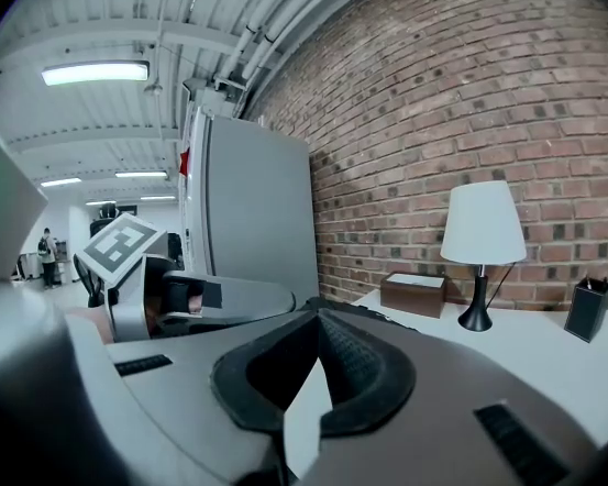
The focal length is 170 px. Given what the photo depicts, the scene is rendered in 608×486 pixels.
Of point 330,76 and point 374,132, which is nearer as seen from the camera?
point 374,132

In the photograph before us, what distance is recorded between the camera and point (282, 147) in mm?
715

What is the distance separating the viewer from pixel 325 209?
0.865 meters

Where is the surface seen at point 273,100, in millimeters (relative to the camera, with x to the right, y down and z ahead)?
(-310, -1295, 1208)

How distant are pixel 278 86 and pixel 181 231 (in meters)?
1.448

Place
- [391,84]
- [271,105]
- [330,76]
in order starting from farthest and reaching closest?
1. [271,105]
2. [330,76]
3. [391,84]

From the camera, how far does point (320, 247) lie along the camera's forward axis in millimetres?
940

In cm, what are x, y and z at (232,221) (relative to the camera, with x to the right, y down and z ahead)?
(-27.2, -7.8, 60.4)

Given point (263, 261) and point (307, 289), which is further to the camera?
point (307, 289)

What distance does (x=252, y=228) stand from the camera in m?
0.654

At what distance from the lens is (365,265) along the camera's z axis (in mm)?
715

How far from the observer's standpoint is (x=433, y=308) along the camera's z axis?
0.390 m

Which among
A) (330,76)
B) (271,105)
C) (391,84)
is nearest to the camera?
(391,84)

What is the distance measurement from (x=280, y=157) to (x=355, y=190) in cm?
38.2

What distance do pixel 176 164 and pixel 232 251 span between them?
185.23 inches

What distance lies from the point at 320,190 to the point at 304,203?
14.8 centimetres

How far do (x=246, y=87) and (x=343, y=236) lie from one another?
5.987 ft

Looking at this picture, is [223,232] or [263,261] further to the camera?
[263,261]

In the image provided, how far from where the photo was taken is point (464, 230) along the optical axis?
26.7cm

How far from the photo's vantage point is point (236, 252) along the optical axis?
0.621 metres

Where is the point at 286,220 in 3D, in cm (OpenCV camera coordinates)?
(-8.1, -10.3, 75.3)

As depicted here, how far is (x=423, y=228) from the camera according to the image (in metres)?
0.494

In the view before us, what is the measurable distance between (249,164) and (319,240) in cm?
54.2
